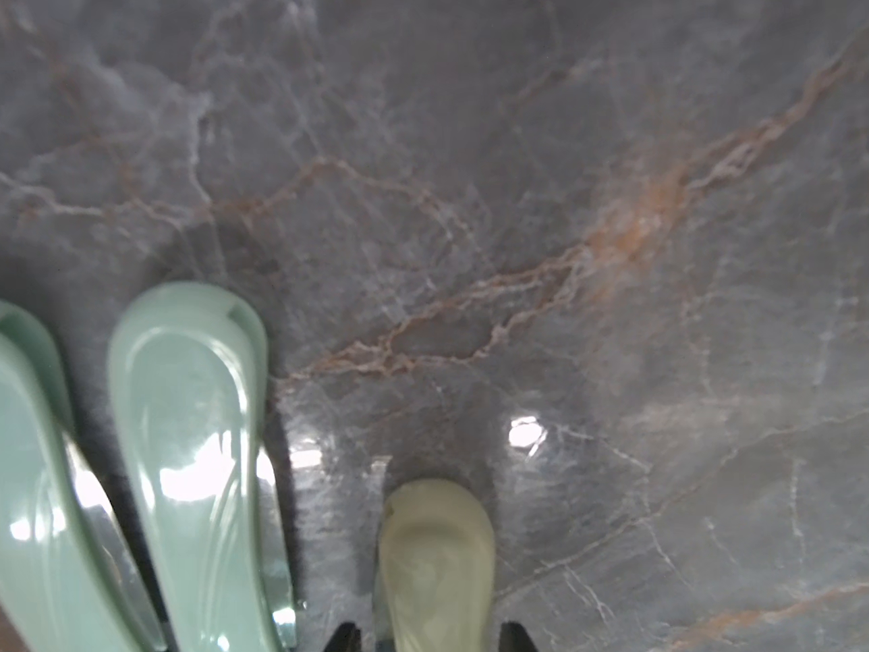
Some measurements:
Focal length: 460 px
Q1. Sideways adjustment for the beige fruit knife? Answer in a sentence.
A1. The left/right displacement of the beige fruit knife relative to the tool tip is 1 mm to the left.

Q2. In the gripper frame, how far must I translate up or down so I'm aligned with the beige fruit knife? Answer in a sentence.
A2. The vertical component of the beige fruit knife's offset from the gripper axis, in the wrist image, is 12 mm up.

Q3. From where this photo was taken, how far away is the beige fruit knife? Answer in a sentence.
A3. In camera coordinates, the beige fruit knife has a depth of 88 mm.

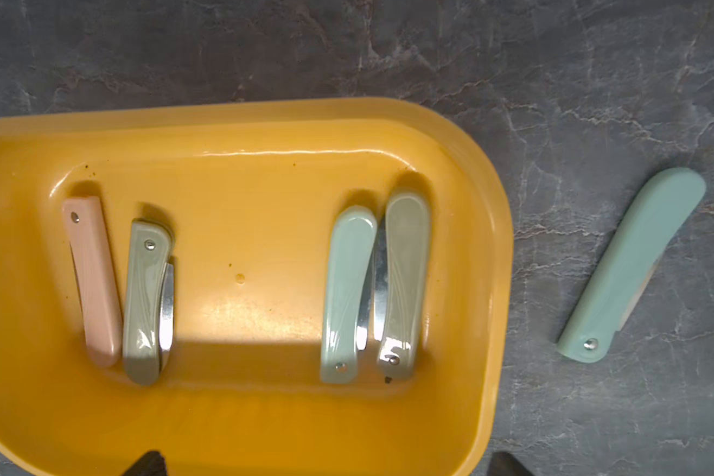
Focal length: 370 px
Q4. Sideways adjustment for the pale green fruit knife at (663, 204)? Answer in a sentence.
A4. The left/right displacement of the pale green fruit knife at (663, 204) relative to the tool tip is 155 mm to the right.

Q5. In the gripper frame, how far must I translate up or down so I'm aligned with the pale green fruit knife at (663, 204)? Answer in a sentence.
A5. The vertical component of the pale green fruit knife at (663, 204)'s offset from the gripper axis, in the wrist image, is 36 mm up.

Q6. From where this photo was taken, how far away is the pale green fruit knife at (663, 204)? Answer in a sentence.
A6. In camera coordinates, the pale green fruit knife at (663, 204) has a depth of 168 mm.

